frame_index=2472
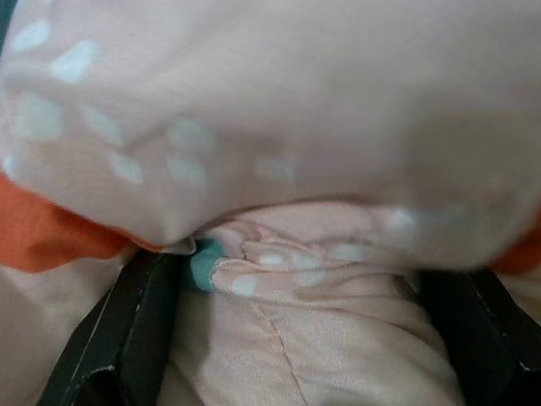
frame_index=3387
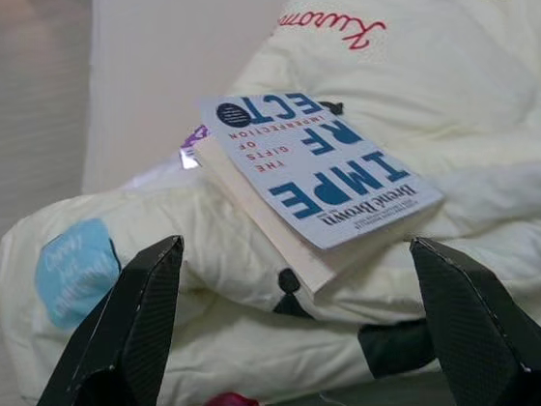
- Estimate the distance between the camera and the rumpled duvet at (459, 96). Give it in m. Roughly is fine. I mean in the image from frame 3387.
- That's 0.38 m.
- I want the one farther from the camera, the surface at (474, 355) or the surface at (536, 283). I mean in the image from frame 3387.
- The surface at (536, 283) is further.
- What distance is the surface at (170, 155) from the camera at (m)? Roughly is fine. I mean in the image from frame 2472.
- It's about 0.07 m away.
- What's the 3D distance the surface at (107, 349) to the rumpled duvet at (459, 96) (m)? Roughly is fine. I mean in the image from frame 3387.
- Around 0.40 m, point to point.
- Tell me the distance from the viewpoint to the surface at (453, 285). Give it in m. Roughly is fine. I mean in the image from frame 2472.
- Its depth is about 0.08 m.
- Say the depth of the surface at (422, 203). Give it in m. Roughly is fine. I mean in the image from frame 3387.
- Maybe 0.30 m.
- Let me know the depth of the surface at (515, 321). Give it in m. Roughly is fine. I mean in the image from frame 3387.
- Somewhere near 0.08 m.
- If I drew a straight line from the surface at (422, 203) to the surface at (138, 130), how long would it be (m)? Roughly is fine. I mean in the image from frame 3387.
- Just about 0.36 m.
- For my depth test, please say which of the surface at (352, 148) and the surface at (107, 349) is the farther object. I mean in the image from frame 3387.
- The surface at (352, 148) is more distant.
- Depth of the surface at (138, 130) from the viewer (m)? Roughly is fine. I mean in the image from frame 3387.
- I'd estimate 0.50 m.
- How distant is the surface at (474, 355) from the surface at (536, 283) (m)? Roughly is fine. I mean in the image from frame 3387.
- It's about 0.24 m.
